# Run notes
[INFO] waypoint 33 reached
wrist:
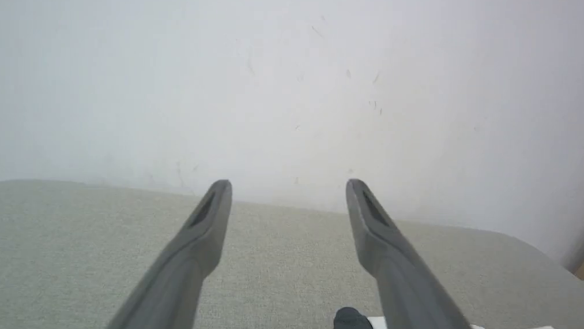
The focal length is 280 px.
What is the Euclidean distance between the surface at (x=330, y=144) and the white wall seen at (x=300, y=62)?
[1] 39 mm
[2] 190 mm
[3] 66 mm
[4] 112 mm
[2] 190 mm
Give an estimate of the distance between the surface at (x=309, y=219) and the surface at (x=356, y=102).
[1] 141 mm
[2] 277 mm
[2] 277 mm
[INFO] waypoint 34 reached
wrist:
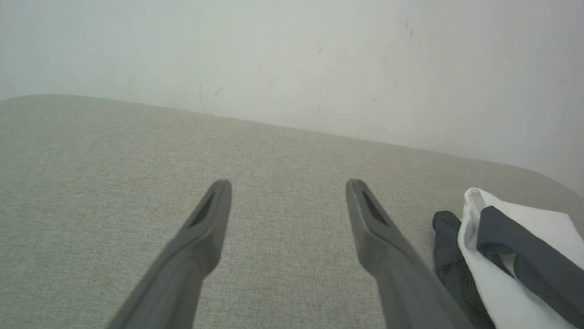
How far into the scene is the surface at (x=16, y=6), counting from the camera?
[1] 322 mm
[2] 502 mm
[2] 502 mm
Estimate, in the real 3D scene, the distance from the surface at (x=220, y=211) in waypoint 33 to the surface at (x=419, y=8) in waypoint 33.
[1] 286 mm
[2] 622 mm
[2] 622 mm
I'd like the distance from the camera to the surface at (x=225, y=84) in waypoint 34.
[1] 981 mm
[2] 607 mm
[2] 607 mm
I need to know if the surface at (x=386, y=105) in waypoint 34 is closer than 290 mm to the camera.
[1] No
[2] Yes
[1] No
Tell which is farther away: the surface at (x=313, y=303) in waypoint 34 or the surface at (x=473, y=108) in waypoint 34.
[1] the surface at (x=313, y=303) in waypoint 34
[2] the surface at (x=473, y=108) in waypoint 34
[2] the surface at (x=473, y=108) in waypoint 34
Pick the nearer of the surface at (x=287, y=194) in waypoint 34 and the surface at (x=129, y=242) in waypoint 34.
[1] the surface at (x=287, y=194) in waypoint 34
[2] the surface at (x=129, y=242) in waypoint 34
[2] the surface at (x=129, y=242) in waypoint 34
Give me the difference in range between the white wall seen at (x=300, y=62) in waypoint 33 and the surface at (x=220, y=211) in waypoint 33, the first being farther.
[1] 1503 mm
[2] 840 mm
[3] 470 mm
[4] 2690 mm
[3] 470 mm
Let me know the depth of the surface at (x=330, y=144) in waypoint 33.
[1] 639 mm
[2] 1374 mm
[1] 639 mm
